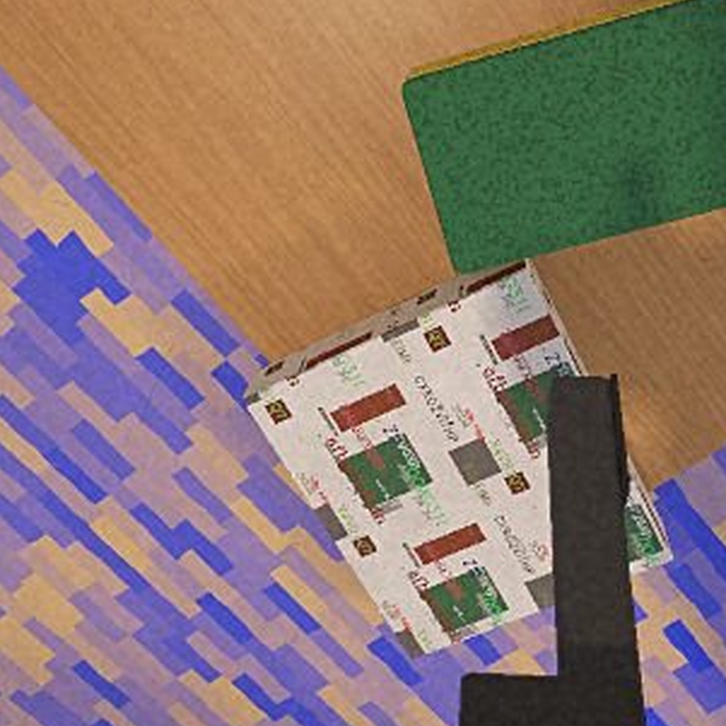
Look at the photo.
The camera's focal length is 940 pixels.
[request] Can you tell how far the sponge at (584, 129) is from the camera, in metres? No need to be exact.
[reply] It's roughly 0.30m from the lens.
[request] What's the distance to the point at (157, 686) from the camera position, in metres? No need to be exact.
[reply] It's roughly 0.47m from the lens.
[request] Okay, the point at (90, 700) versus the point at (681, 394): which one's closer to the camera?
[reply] The point at (681, 394) sits closer.
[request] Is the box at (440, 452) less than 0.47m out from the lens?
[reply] yes
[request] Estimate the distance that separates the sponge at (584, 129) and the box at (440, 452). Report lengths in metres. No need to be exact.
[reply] I get 0.14m.
